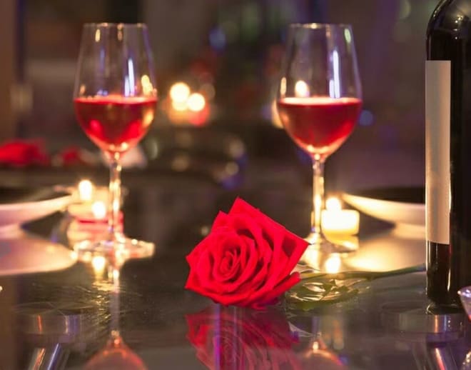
**Question:** Between the wine glass at pixel [114, 111] and the white plate at pixel [391, 204], how far is it in feet? No need to be exact. Spell it out.
**Answer:** One foot.

**Question:** What's the camera depth reading for the wine glass at pixel [114, 111] in feet? No need to be exact. Spell it out.
**Answer:** Five feet.

**Question:** In person, which is bigger, the white bottle label at pixel [437, 149] or the lit candle at pixel [339, 218]?
**Answer:** The white bottle label.

